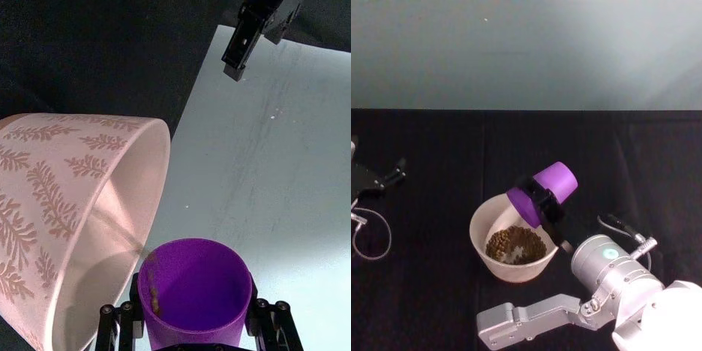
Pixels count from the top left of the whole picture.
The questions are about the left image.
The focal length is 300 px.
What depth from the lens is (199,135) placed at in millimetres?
842

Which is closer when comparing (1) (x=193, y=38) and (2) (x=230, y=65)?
(2) (x=230, y=65)

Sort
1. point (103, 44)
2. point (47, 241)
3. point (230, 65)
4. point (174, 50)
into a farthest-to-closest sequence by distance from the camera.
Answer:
point (174, 50), point (230, 65), point (103, 44), point (47, 241)

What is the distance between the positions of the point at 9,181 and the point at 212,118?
768mm

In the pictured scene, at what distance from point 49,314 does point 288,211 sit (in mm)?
760

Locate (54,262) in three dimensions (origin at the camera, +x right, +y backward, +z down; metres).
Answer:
(-0.042, -0.101, 0.030)

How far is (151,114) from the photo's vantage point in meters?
0.384

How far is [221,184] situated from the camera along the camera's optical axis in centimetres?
81.1

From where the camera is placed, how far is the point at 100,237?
0.218 m

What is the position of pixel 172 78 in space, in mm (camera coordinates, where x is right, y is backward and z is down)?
(-5, -416, -137)

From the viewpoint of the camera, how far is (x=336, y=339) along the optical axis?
0.713 meters

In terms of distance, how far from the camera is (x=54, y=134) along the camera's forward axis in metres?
0.129

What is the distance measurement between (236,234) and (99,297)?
0.629 m

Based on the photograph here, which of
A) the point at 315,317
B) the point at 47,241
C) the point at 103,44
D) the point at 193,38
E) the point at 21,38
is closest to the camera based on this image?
the point at 47,241

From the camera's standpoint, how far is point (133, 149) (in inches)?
7.64

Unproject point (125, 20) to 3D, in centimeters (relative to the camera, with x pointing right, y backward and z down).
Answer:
(-4.0, -23.4, -12.5)

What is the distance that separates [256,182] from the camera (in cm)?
80.2

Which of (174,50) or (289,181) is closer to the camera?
(174,50)

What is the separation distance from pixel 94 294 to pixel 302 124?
77.6 centimetres

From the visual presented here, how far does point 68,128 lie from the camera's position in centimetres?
13.2

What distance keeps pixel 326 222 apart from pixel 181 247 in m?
0.722

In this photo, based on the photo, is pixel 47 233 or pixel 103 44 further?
pixel 103 44

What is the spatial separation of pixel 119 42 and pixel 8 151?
152 millimetres
